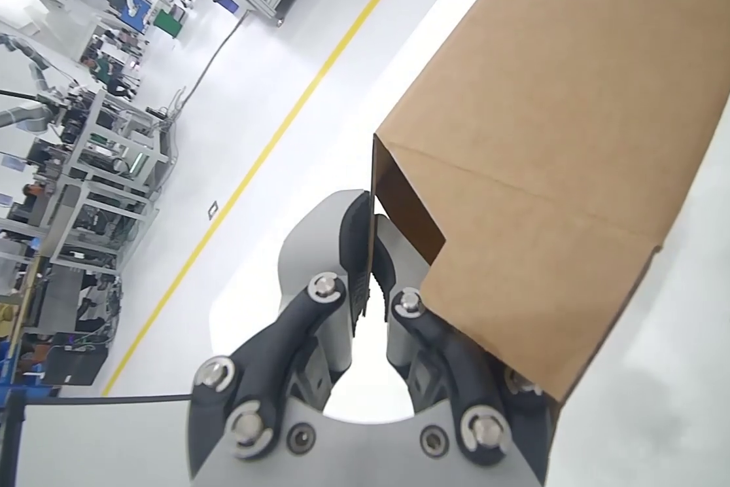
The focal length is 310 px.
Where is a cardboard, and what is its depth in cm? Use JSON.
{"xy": [541, 156], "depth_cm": 7.7}
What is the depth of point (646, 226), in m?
0.064
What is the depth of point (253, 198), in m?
2.058
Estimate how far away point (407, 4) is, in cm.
163.2
